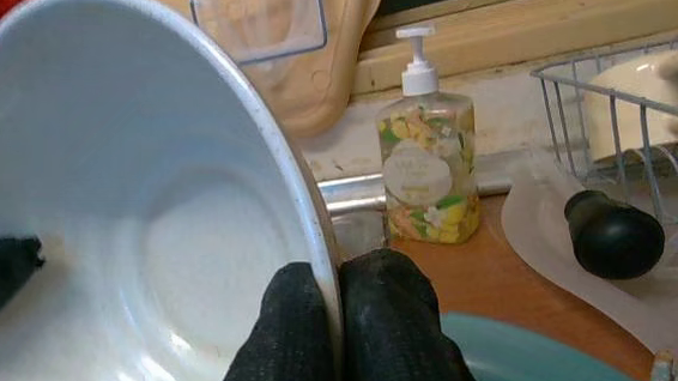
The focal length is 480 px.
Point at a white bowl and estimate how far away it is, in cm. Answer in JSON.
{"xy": [112, 139], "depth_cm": 16.7}
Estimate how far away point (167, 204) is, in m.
0.176
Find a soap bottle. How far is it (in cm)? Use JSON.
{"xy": [427, 128], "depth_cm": 39.4}
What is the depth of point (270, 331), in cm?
7.0
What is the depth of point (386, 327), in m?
0.067
